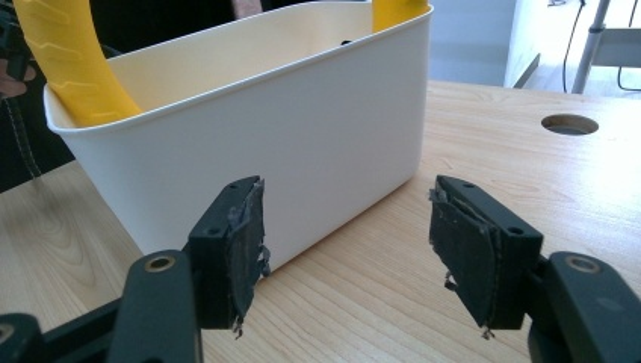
How far apart are the surface at 44,27 and the surface at 85,135 in real space, point to point?
A: 32.2 cm
B: 20.3 cm
C: 12.7 cm
C
Is it the surface at 44,27 or the surface at 85,135 that's farther from the camera?
A: the surface at 44,27
B: the surface at 85,135
A
Could you estimate how far the surface at 541,209 is from the camera?
A: 26.1 cm
B: 16.6 cm
C: 41.3 cm
D: 10.5 cm
A
At what distance from the camera does the surface at 92,129 appear?
A: 6.6 cm
B: 3.1 cm
C: 13.9 cm
C
Which has more distance from the camera: the surface at 328,27 or the surface at 233,304?
A: the surface at 233,304
B: the surface at 328,27
B
How far does the surface at 339,218 lie from the point of view of this shot?
A: 26.1 cm
B: 69.9 cm
C: 114.3 cm
D: 42.7 cm
A
